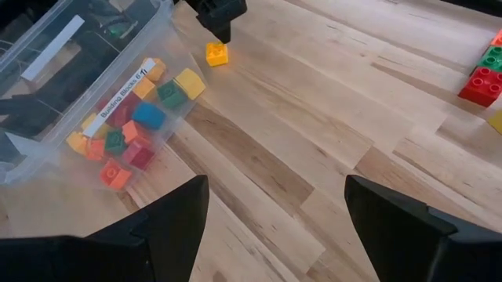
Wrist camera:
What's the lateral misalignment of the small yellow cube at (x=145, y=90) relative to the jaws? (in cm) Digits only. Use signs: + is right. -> -14.7
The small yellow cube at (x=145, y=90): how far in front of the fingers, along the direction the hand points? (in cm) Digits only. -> 22.1
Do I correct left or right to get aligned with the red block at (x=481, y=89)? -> right
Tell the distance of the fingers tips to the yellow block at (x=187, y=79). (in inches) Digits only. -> 11.7
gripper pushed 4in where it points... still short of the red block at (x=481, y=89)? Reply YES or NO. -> YES
